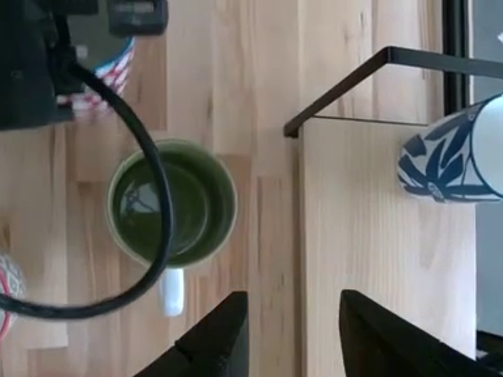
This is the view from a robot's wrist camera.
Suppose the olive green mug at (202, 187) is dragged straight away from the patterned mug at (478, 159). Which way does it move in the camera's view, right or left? Left.
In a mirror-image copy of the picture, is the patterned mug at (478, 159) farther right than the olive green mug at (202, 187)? No.
